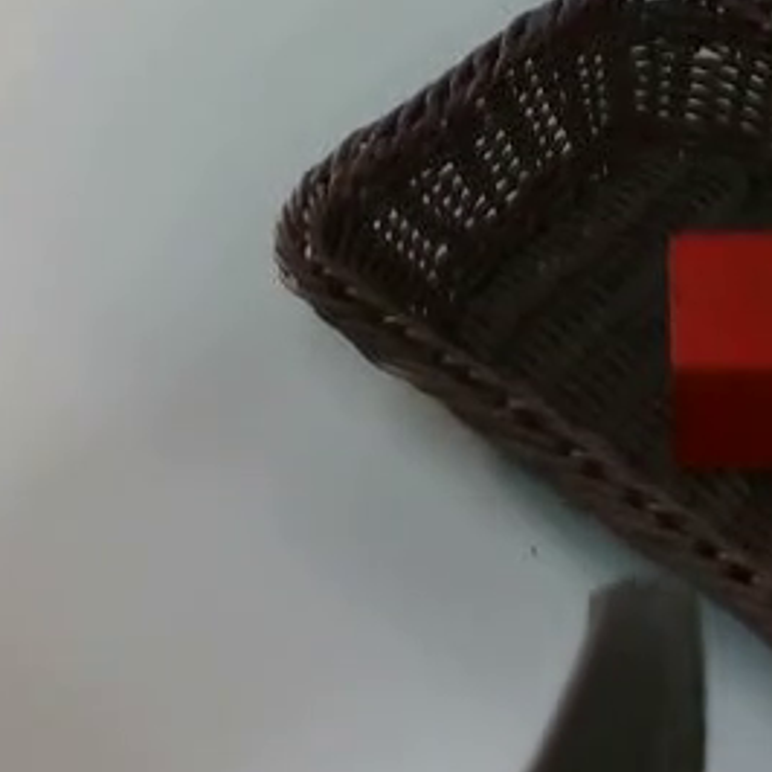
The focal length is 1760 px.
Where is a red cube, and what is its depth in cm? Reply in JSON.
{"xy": [758, 332], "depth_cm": 48.4}
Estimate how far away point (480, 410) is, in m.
0.470
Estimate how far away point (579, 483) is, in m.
0.455
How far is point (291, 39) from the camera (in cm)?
68.5
